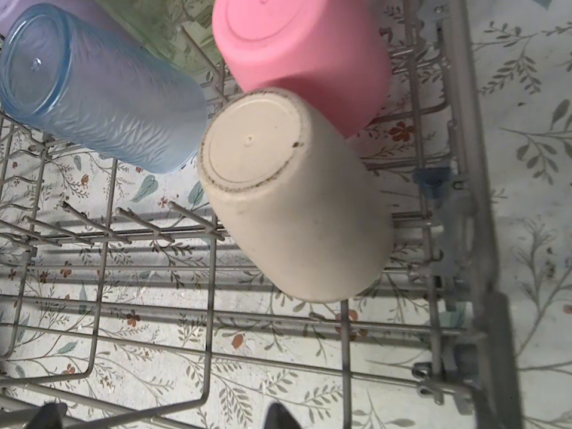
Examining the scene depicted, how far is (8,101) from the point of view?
0.662ft

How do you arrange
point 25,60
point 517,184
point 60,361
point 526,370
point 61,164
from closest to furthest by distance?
point 25,60, point 526,370, point 517,184, point 60,361, point 61,164

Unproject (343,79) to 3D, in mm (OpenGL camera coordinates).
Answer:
(25, 61, -209)

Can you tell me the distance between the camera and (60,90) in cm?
19.2

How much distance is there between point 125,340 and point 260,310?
0.112 meters

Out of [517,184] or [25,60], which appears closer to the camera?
[25,60]

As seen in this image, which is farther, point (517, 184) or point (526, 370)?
point (517, 184)

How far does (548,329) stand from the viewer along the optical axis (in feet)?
0.855

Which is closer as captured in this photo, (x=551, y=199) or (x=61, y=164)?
(x=551, y=199)

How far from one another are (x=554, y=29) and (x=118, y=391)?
38.8cm

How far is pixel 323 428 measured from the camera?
0.280m

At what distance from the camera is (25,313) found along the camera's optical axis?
385 mm

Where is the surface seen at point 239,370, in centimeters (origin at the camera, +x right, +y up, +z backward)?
(-3.7, -10.7, -30.3)

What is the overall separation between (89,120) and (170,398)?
21.4cm

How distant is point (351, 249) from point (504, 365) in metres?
0.089

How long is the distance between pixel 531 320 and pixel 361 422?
0.105 meters

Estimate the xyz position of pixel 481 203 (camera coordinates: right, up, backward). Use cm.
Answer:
(5.0, 0.3, -13.2)

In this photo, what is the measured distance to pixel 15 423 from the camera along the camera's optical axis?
15.6cm

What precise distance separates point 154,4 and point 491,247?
0.743ft

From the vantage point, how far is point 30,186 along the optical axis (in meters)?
0.432

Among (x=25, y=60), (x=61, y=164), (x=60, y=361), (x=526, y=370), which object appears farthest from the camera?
(x=61, y=164)

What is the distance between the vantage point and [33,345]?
1.216 ft

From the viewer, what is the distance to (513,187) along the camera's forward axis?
28.1cm
